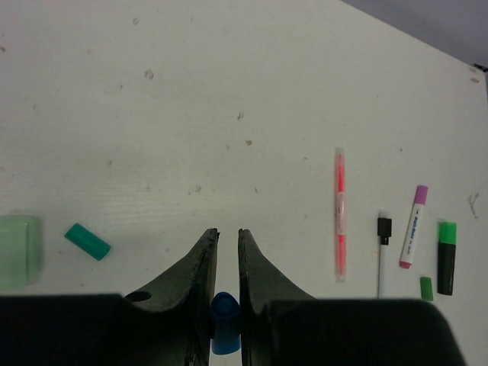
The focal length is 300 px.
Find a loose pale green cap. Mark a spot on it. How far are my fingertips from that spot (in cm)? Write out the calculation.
Where the fingertips would meet: at (232, 234), depth ~ 14.8 cm
Loose pale green cap: at (17, 250), depth ~ 18.8 cm
Ahead = object depth - fingertip depth = 18.8 - 14.8 = 4.0 cm
Right of the fingertips ~ -14.0 cm
Down from the fingertips ~ 1.7 cm
Distance = sqrt(ahead**2 + right**2 + down**2) = sqrt(4.0**2 + (-14.0)**2 + 1.7**2) = 14.7 cm
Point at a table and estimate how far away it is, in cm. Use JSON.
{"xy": [229, 91], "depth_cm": 28.9}
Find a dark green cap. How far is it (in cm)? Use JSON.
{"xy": [426, 287], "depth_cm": 40.2}
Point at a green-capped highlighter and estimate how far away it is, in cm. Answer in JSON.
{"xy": [447, 248], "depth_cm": 42.8}
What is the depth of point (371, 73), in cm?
40.1
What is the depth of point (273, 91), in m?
0.315
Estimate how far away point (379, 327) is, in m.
0.032
